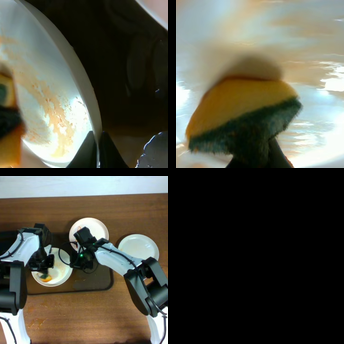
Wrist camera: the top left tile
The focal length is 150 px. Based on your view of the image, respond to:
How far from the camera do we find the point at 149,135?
0.089 m

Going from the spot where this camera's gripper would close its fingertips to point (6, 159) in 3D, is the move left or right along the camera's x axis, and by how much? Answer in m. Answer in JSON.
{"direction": "left", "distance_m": 0.086}

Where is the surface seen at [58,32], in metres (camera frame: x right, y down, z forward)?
(-0.017, -0.034, 0.103)

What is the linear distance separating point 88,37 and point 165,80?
0.050m

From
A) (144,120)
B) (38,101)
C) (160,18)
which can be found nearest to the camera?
(160,18)

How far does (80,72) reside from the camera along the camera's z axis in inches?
3.86

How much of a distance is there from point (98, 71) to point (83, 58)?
0.014m

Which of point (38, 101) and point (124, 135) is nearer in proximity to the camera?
point (124, 135)

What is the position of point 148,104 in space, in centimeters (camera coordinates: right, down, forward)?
(3.6, 1.1, 8.2)

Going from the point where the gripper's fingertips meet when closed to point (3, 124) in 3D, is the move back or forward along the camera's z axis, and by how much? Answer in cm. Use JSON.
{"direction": "forward", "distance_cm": 6.7}

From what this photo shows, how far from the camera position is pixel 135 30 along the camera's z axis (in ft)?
0.236

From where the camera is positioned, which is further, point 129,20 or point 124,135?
point 124,135

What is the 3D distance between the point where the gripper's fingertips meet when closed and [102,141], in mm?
17

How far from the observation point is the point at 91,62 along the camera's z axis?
96mm

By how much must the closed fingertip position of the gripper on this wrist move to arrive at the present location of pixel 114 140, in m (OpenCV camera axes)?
(0.013, 0.007, 0.014)

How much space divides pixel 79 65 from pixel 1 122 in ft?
0.372

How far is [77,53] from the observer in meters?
0.101

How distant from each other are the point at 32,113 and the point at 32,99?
0.018m

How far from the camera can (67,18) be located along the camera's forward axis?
0.095m

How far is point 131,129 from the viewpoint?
3.76 inches

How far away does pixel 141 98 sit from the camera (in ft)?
0.272

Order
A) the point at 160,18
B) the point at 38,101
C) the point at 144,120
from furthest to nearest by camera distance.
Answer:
the point at 38,101 > the point at 144,120 > the point at 160,18

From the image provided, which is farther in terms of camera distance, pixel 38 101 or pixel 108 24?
pixel 38 101

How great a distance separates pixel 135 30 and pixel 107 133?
5.8 cm

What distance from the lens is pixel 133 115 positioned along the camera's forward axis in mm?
91

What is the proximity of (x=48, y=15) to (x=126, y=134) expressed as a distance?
96 mm

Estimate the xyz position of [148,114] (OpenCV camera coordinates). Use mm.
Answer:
(37, 17, 84)
